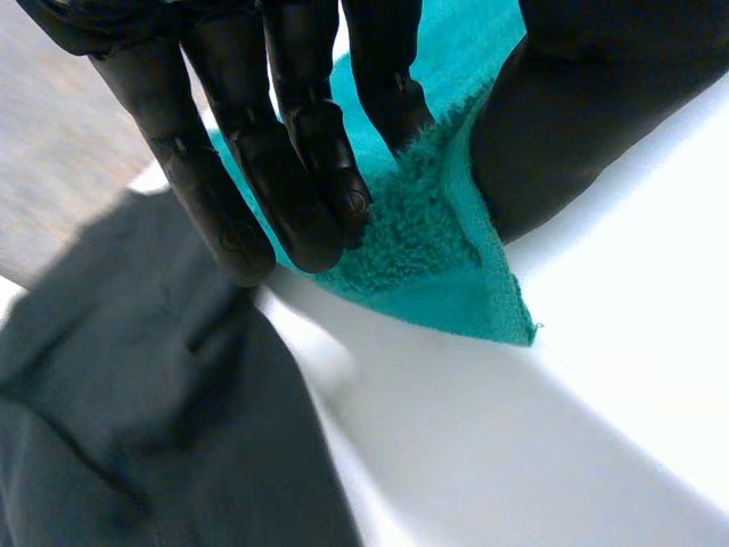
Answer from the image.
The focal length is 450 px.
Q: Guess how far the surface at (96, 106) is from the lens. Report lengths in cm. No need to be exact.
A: 59 cm or so.
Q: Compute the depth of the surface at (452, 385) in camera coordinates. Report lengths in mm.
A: 196 mm or so.
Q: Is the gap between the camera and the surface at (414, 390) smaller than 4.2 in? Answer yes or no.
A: no
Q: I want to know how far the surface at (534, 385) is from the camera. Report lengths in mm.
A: Maybe 183 mm.
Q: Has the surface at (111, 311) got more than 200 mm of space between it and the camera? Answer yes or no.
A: yes
